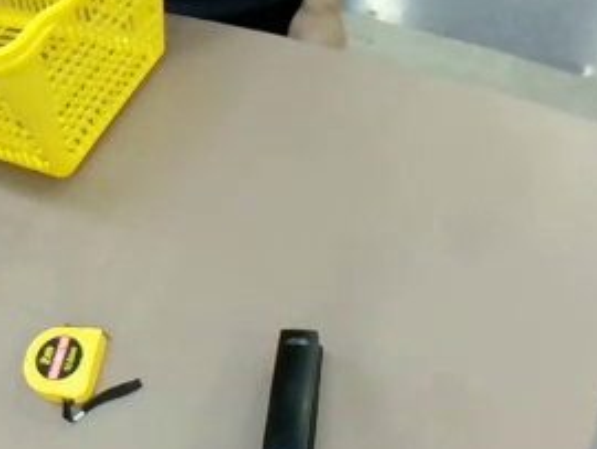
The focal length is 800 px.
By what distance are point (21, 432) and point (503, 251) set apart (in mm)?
408

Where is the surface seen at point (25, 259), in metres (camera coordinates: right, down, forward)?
(-0.236, 0.029, 0.672)

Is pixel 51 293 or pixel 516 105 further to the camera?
pixel 516 105

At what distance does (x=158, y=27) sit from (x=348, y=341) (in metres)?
0.362

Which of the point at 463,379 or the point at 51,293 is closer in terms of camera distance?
the point at 463,379

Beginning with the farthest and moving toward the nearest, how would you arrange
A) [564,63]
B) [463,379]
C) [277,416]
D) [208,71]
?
[564,63]
[208,71]
[463,379]
[277,416]

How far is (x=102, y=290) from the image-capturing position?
0.645 m

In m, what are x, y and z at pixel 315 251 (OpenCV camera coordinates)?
(0.014, 0.021, 0.654)

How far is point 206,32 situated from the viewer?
32.53 inches

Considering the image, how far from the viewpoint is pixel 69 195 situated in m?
0.708

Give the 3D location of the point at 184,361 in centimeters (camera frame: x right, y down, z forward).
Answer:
(-8.6, 10.4, 60.3)

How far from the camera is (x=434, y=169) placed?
69.5 centimetres

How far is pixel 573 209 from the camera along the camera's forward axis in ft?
2.175

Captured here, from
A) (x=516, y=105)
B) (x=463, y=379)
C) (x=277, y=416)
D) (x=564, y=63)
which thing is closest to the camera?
(x=277, y=416)

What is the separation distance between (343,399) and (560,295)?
19.3cm

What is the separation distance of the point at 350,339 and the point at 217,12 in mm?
554

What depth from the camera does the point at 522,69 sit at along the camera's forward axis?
208.2cm

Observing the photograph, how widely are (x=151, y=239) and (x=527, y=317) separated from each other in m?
0.315

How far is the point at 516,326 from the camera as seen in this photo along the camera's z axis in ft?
1.979

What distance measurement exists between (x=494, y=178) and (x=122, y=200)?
0.326 meters

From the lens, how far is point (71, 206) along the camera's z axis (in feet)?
2.300

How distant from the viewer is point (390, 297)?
0.624 metres
